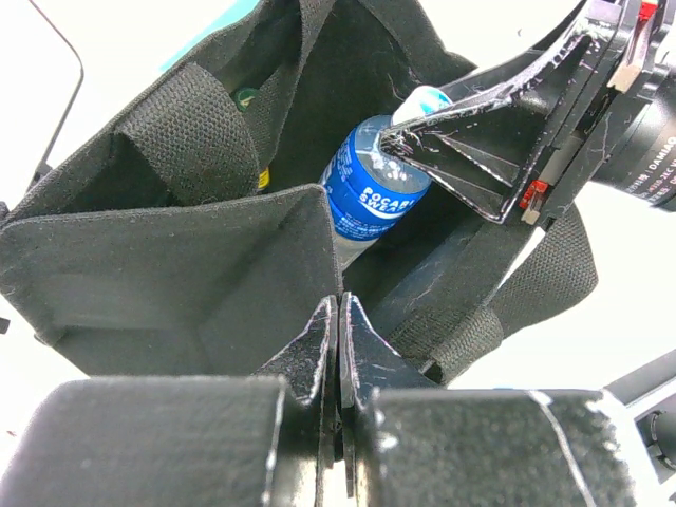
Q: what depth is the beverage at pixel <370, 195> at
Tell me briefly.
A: The beverage at pixel <370, 195> appears at a camera distance of 254 millimeters.
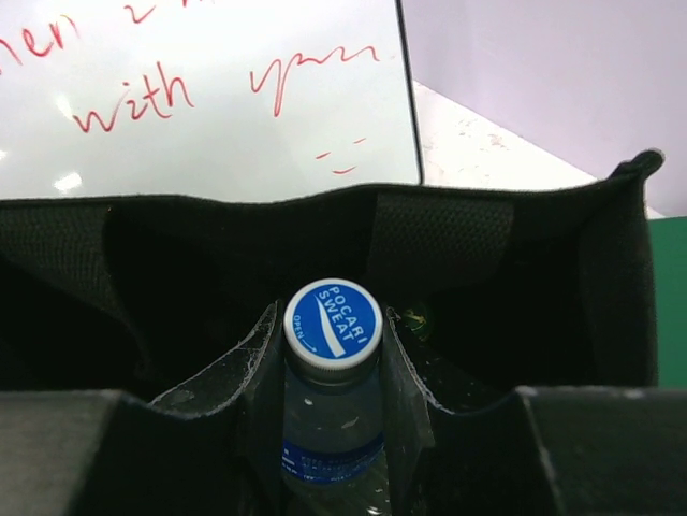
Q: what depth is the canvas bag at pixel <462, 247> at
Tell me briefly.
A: The canvas bag at pixel <462, 247> appears at a camera distance of 130 millimeters.
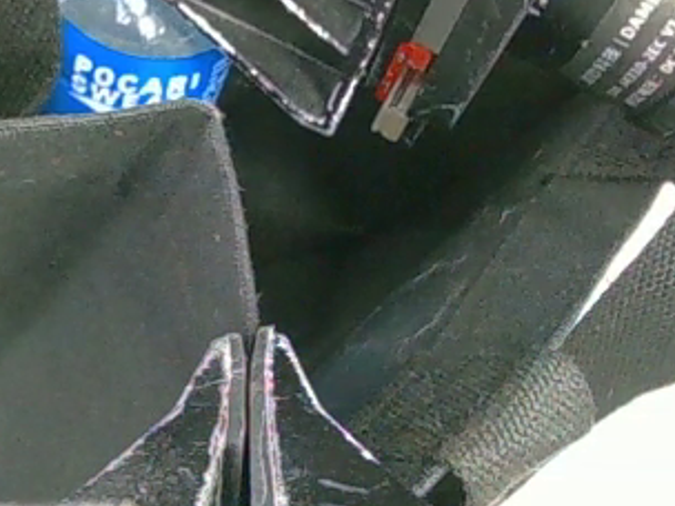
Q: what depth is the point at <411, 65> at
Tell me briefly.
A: The point at <411, 65> appears at a camera distance of 181 millimeters.
